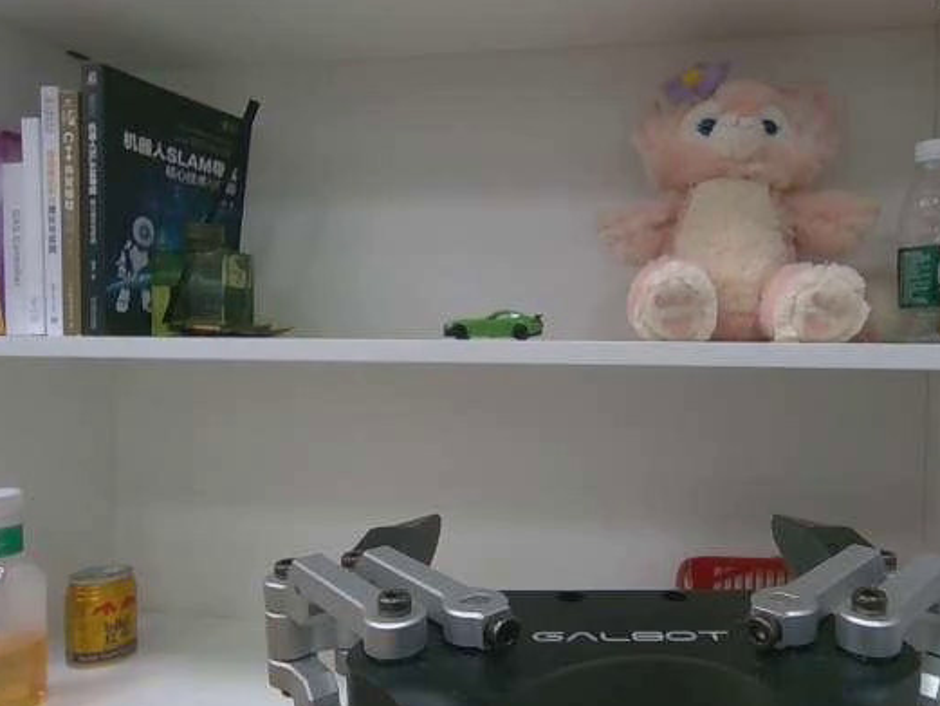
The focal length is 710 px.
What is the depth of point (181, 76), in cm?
85.1
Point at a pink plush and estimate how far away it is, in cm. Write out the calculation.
Position in the image: (735, 230)
Edge pixels: (643, 202), (876, 206)
Span in the image = √((876 − 643)² + (206 − 202)²) = 233 px
Actual span ≈ 20.6 cm
Distance = focal length × actual span ÷ span in the image = 710 × 20.6 ÷ 233 = 62.8 cm
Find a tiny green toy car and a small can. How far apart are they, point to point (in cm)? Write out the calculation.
Tiny green toy car: at (502, 324), depth ≈ 57.8 cm
Small can: at (101, 591), depth ≈ 73.8 cm
Gap in the image plane ≈ 51.2 cm
Depth gap = 73.8 − 57.8 = 16.0 cm
Straight-line distance = √(gap in the image plane² + depth gap²) = √(51.2² + 16.0²) = 53.6 cm
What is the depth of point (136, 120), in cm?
69.8
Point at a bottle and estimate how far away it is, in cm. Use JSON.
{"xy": [17, 580], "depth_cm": 63.8}
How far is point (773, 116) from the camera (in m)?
0.645
